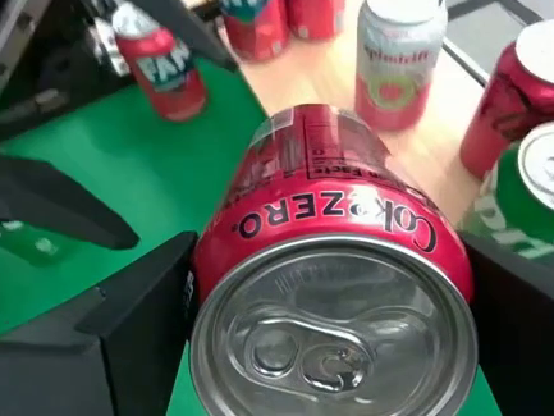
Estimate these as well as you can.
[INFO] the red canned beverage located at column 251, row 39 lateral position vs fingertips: 5.2 centimeters to the left
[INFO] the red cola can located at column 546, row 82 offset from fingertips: 14.2 centimeters to the right, 2.5 centimeters up, 15.6 centimeters forward
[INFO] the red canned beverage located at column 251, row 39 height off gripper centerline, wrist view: 4.3 centimeters up
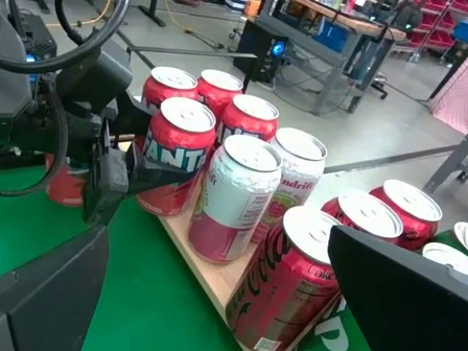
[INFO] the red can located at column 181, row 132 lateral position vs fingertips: 2.3 centimeters to the left
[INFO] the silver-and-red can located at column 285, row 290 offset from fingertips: 5.2 centimeters to the right, 9.5 centimeters down, 9.8 centimeters forward
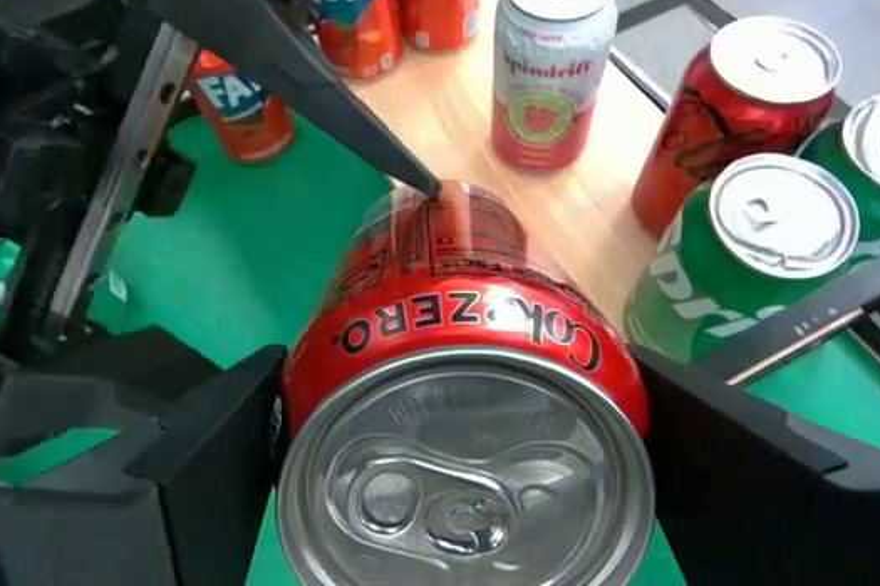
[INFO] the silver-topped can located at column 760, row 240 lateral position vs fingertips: 11.9 centimeters to the right
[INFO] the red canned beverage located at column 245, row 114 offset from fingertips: 13.7 centimeters to the left, 2.8 centimeters up, 33.3 centimeters forward
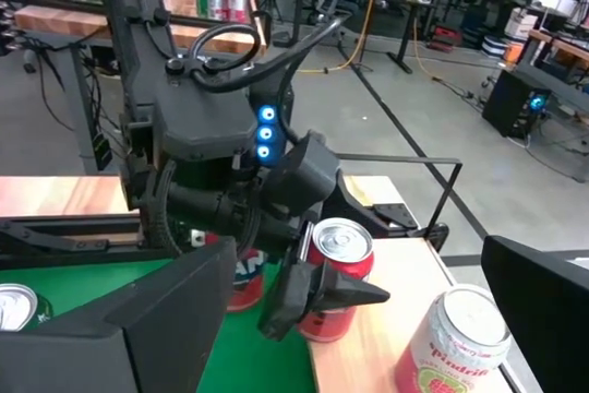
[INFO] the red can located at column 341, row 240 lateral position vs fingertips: 0.4 centimeters to the left
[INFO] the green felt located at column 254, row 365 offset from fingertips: 9.5 centimeters to the left, 24.3 centimeters down, 18.8 centimeters forward
